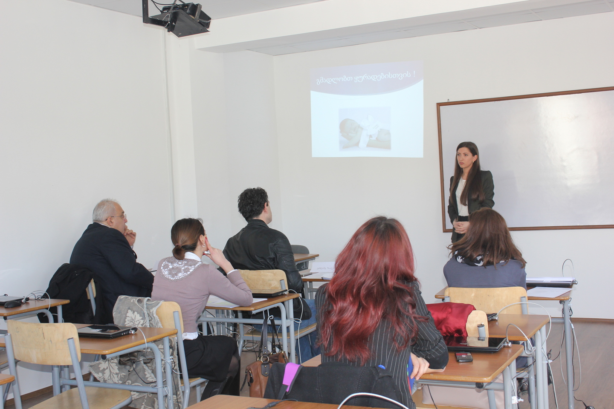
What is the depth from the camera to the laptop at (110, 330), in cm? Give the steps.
Opposite edges: (77, 331), (136, 331)
Actual size parallel to the image plane: about 26.1 cm
Size in pixels = 136 - 77 = 59 px
Focal length: about 530 px
Depth = focal length * actual size / size in pixels = 530 * 26.1 / 59 = 234.5 cm
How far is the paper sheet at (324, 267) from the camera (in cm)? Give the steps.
Opposite edges: (311, 268), (334, 268)
Actual size parallel to the image plane: about 19.2 cm
Size in pixels = 334 - 311 = 23 px
Depth = focal length * actual size / size in pixels = 530 * 19.2 / 23 = 442.4 cm
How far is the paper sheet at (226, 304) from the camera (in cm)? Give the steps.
Opposite edges: (209, 296), (266, 299)
Actual size parallel to the image plane: about 34.1 cm
Size in pixels = sqrt((266 - 209)^2 + (299 - 296)^2) = 57 px
Depth = focal length * actual size / size in pixels = 530 * 34.1 / 57 = 317.1 cm
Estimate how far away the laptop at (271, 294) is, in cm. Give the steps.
Opposite edges: (251, 293), (287, 293)
Actual size parallel to the image plane: about 21.9 cm
Size in pixels = 287 - 251 = 36 px
Depth = focal length * actual size / size in pixels = 530 * 21.9 / 36 = 322.4 cm
